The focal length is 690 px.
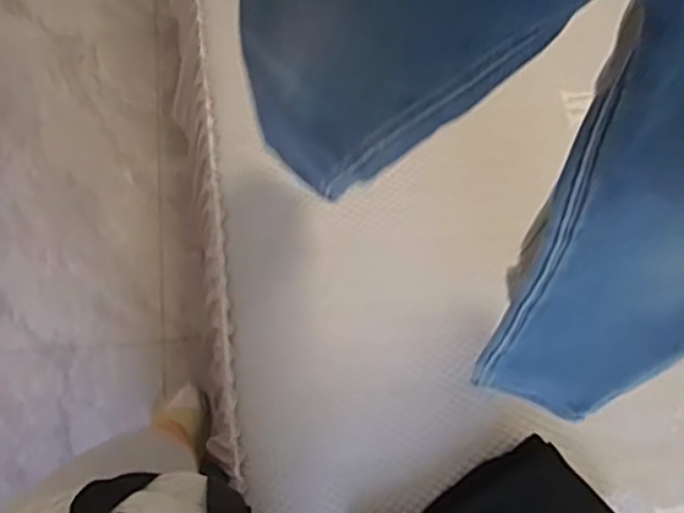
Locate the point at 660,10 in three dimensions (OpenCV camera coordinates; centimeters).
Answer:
(13.6, -10.9, 31.2)

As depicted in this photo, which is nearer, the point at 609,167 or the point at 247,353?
the point at 609,167

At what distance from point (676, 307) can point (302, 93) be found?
1.103ft

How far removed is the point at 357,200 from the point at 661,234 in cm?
50.7

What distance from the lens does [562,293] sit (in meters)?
0.610

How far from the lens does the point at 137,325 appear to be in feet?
4.684

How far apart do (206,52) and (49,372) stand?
743 mm

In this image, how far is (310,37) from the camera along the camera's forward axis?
0.477 metres

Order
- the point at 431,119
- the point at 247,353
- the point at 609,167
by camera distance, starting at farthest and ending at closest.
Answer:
the point at 247,353 → the point at 431,119 → the point at 609,167

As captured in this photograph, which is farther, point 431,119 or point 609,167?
point 431,119

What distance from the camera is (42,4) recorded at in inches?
63.85

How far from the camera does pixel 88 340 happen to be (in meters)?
1.403

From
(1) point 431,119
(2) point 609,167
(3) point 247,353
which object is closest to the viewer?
(2) point 609,167

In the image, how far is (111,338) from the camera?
1418 millimetres

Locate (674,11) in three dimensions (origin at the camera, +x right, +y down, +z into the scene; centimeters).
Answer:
(14.0, -10.7, 30.8)

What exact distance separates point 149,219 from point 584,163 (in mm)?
1149

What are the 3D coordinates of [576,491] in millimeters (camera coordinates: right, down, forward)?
(268, 270, 881)

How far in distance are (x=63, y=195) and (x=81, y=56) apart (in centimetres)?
40.3

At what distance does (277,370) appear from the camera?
0.924 m

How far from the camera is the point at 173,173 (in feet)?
4.986

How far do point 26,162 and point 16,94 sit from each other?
6.51 inches

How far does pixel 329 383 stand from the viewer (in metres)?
0.911
